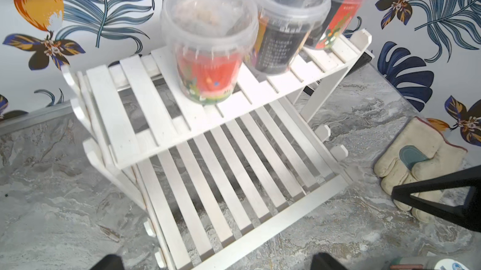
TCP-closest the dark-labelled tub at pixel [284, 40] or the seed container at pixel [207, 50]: The seed container
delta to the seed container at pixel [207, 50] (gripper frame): Left: 0.006 m, up: 0.081 m and forward: 0.079 m
